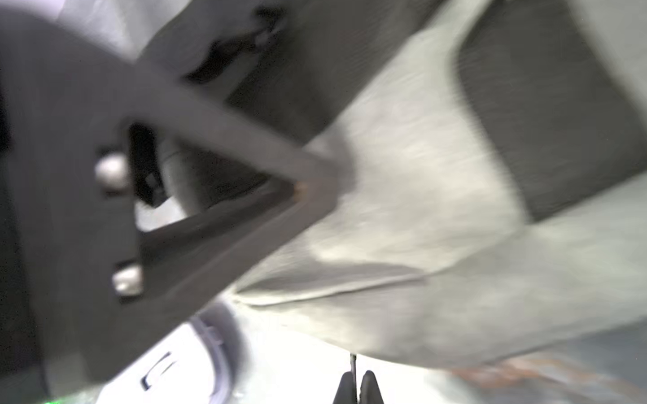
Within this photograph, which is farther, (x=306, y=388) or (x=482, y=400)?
(x=306, y=388)

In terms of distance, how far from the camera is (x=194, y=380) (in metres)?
0.152

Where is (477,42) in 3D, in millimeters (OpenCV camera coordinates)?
(46, -44, 90)

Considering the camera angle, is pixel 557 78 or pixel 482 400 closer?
pixel 557 78

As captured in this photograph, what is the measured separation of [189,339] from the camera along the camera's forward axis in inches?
6.31

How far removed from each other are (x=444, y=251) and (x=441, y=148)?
1.32 inches

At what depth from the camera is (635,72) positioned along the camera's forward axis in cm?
7.0

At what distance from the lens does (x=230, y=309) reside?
174 mm

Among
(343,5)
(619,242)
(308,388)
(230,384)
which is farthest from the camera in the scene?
(230,384)

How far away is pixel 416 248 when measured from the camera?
4.18 inches

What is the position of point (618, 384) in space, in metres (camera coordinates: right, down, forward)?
(0.098, 0.056, 0.088)

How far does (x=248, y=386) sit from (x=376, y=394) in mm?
104

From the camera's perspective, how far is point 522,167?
86 mm

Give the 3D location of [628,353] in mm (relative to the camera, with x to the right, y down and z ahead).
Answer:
(101, 47, 88)

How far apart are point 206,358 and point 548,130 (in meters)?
0.172

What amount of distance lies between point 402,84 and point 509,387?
0.110 metres

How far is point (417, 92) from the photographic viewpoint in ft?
0.325

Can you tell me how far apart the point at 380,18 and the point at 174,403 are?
0.182 metres

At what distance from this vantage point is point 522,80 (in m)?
0.083

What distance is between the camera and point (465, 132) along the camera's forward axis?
92 millimetres

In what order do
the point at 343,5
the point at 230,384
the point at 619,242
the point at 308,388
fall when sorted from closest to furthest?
1. the point at 619,242
2. the point at 343,5
3. the point at 308,388
4. the point at 230,384

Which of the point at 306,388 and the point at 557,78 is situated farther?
the point at 306,388
